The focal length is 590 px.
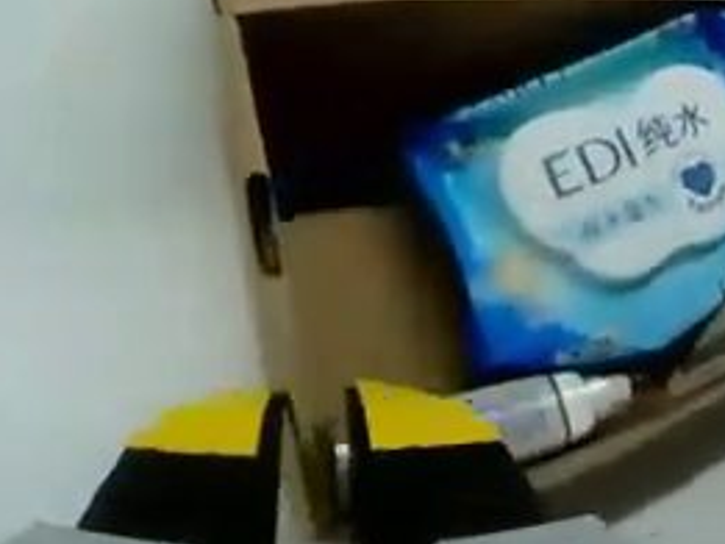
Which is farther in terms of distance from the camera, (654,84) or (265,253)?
(654,84)

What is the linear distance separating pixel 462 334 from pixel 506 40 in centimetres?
11.6

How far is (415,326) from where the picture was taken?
0.757ft

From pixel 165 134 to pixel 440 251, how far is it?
0.13 metres

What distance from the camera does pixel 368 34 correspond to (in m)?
0.19

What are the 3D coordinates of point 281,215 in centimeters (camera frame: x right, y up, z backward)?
(-3.3, 2.3, -24.1)

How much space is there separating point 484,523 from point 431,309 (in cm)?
16.7

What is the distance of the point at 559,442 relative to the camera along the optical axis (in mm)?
191

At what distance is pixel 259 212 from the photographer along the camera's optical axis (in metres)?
0.15

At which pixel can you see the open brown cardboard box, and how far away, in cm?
(323, 303), 22.9 cm

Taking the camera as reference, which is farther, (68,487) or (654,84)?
(654,84)

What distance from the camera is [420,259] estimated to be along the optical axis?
0.24 meters

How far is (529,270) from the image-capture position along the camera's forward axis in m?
0.20

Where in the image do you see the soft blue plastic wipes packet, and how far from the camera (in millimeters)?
(631,181), 204 millimeters

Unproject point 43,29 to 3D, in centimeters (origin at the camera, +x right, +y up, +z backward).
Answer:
(-17.5, 12.5, -26.6)

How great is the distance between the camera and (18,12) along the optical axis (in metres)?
0.27

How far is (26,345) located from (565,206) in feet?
0.69

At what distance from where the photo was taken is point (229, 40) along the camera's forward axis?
0.17 meters

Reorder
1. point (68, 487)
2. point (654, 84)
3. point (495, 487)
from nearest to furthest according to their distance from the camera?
1. point (495, 487)
2. point (68, 487)
3. point (654, 84)
